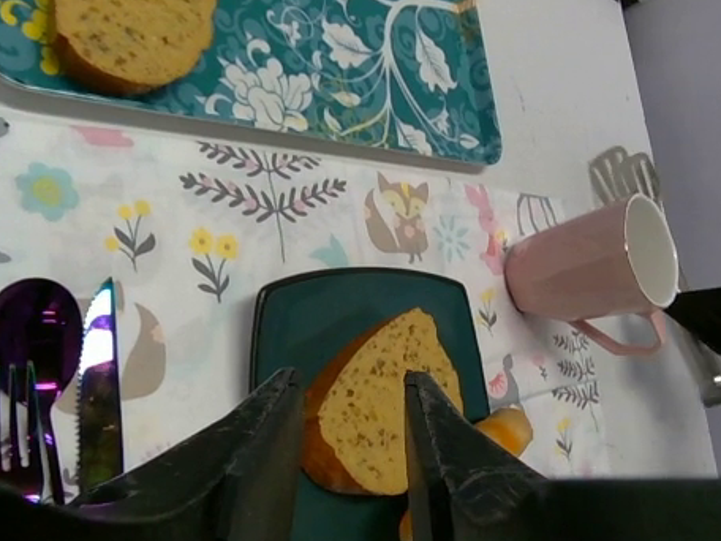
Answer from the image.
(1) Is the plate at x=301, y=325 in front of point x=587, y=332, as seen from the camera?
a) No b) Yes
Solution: b) Yes
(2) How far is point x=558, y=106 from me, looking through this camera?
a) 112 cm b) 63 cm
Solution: b) 63 cm
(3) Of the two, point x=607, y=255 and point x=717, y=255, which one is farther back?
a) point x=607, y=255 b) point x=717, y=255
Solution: b) point x=717, y=255
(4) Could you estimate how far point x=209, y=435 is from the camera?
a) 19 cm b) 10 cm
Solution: b) 10 cm
